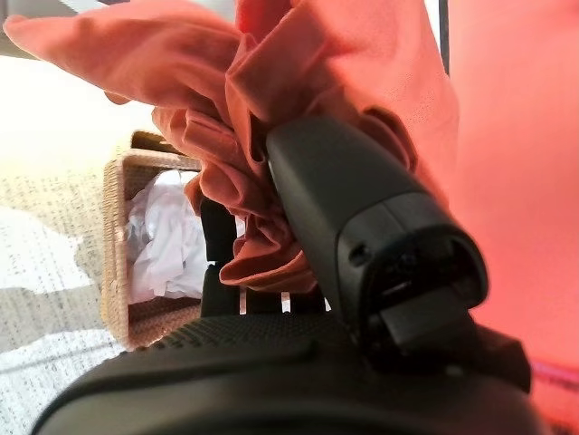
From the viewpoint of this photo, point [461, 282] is 62 mm away.
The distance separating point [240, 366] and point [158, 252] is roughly 424 mm.
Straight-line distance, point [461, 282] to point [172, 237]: 445 mm.
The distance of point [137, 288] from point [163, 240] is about 80 mm.
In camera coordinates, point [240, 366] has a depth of 58 mm.
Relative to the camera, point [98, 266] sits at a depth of 505 mm.
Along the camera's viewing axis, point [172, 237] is 446 mm out.
